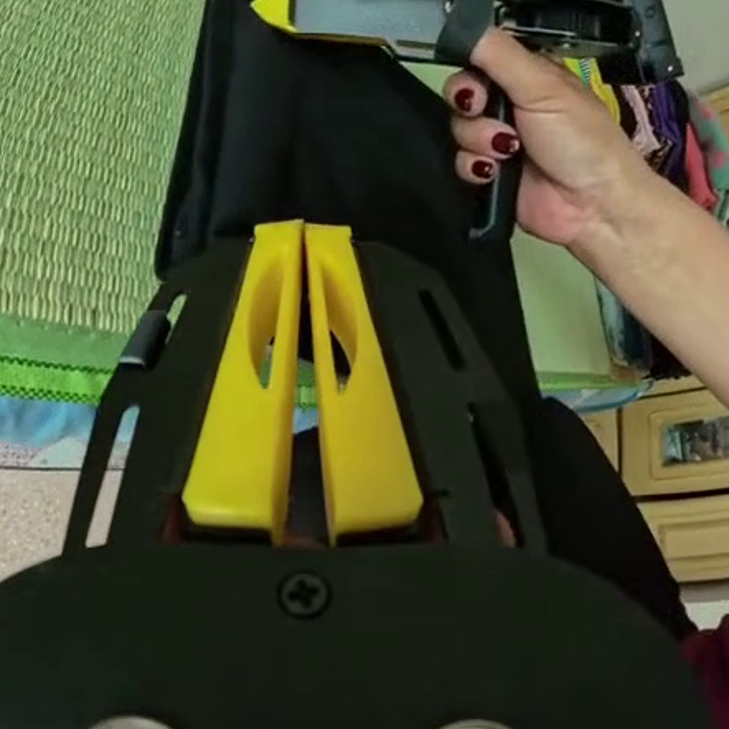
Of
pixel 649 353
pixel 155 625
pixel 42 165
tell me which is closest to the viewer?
pixel 155 625

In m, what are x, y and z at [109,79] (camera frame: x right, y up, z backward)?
(-0.174, 0.188, -0.243)

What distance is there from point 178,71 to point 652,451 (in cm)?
286.4

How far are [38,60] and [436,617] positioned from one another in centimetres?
33.7

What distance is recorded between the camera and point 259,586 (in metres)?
0.056

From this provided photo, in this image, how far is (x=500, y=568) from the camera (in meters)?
0.060

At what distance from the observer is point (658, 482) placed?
234.6cm

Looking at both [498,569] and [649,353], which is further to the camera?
[649,353]

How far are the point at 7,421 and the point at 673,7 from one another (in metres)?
2.495

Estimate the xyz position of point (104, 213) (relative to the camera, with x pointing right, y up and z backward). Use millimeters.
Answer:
(-159, 87, -243)

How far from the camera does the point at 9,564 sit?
2.676 feet

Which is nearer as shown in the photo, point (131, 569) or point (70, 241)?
point (131, 569)

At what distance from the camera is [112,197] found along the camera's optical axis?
248mm

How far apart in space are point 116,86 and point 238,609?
328mm

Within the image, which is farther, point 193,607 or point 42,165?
point 42,165

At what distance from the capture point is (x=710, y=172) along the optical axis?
1579 millimetres

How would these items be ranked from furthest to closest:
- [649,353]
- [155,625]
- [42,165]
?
[649,353], [42,165], [155,625]

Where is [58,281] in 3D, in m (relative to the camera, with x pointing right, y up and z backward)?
(-0.170, 0.039, -0.220)

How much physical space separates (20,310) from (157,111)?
0.581 feet

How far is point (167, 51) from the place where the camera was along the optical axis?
0.281m

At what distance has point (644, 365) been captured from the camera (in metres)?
1.322

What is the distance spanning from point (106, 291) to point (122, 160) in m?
0.091

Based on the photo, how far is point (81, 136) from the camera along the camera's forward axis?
9.02 inches
